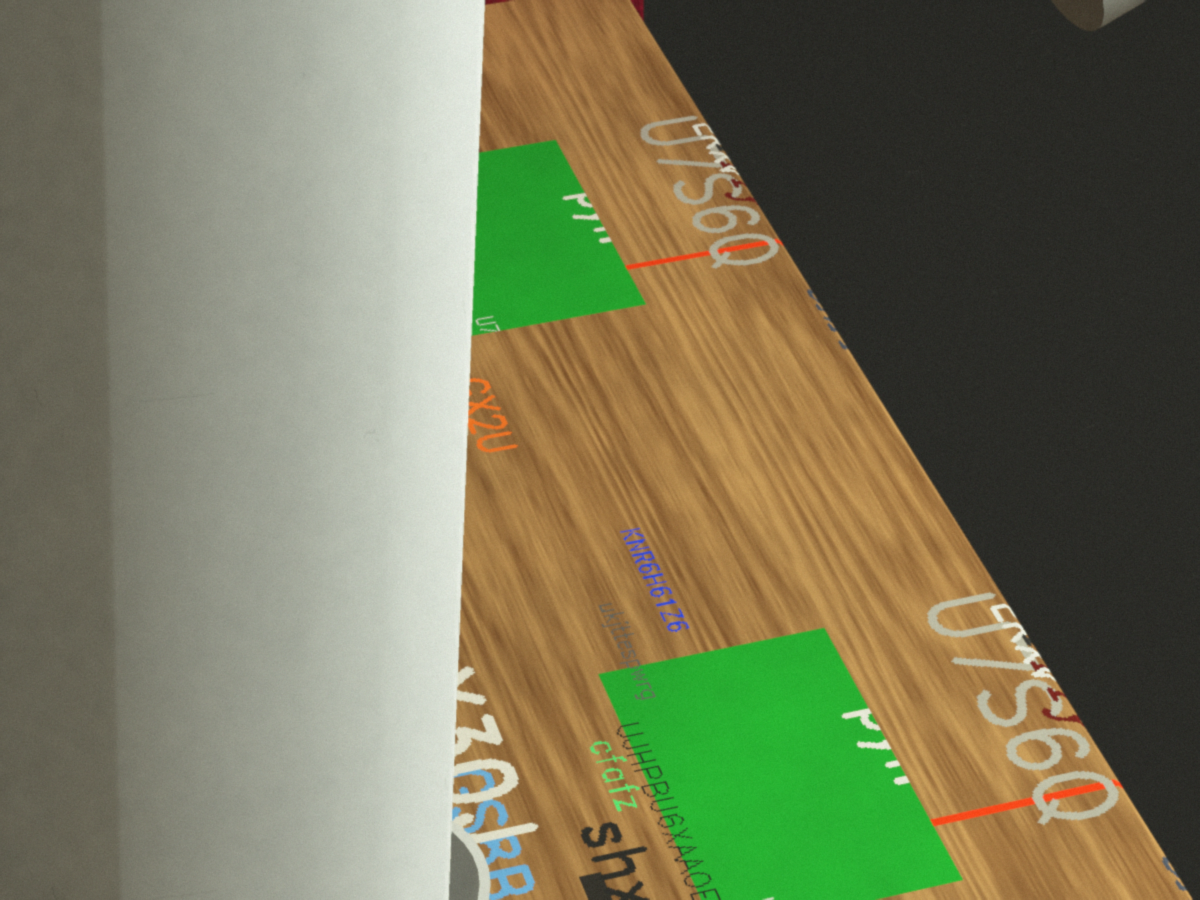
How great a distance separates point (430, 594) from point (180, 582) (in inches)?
1.61

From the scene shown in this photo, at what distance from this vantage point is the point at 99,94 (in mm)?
375

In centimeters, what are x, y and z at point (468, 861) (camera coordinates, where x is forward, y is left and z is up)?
(93.2, 3.7, -11.5)

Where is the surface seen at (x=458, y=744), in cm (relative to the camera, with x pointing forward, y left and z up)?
(109.2, 4.6, -9.6)

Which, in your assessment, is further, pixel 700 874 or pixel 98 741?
pixel 700 874

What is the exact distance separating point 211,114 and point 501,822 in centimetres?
70.1

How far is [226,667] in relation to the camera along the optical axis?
41.7 cm

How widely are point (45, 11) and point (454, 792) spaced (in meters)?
0.720

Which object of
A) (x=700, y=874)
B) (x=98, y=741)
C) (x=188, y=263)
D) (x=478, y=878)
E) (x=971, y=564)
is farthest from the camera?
(x=971, y=564)

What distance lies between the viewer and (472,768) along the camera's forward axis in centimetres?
108.3

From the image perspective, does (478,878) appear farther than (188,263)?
Yes

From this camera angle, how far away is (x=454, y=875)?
3.090 ft

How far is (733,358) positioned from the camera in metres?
1.266

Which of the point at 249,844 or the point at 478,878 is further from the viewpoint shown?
the point at 478,878

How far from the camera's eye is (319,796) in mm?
435

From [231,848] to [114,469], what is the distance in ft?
0.195

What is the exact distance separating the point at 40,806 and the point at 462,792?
650 mm

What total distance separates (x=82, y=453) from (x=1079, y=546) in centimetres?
232.3

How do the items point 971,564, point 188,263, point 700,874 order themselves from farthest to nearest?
point 971,564, point 700,874, point 188,263

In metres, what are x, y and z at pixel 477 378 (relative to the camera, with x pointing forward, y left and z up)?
(1.258, 0.046, 0.027)

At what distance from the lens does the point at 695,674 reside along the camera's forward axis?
3.670 feet

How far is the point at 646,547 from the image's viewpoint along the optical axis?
1174 mm

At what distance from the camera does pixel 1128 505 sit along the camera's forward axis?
2.721 metres
